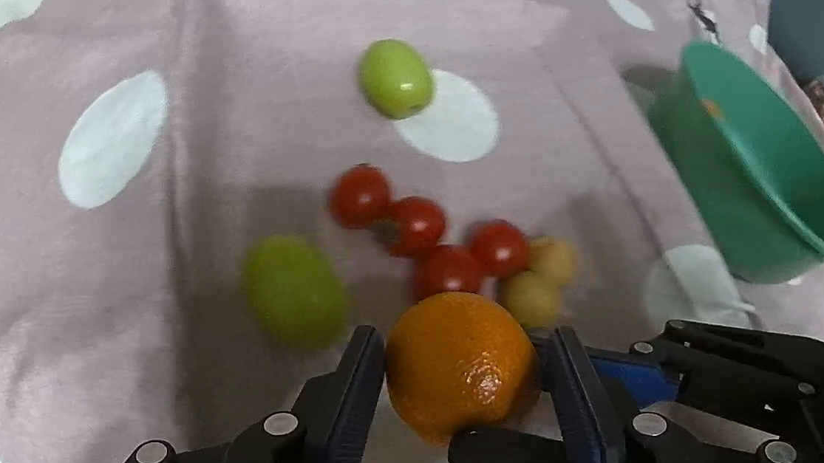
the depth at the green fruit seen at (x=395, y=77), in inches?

Approx. 9.0 inches.

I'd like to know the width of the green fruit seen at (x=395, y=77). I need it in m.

Approx. 0.037 metres.

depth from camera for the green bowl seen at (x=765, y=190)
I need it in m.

Approx. 0.217 metres.

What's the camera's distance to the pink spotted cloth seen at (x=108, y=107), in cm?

Approx. 16.5 centimetres.

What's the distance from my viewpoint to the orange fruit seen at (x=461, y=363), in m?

Approx. 0.107 metres.

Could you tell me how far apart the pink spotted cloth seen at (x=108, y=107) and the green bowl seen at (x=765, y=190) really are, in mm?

Approx. 348 millimetres.

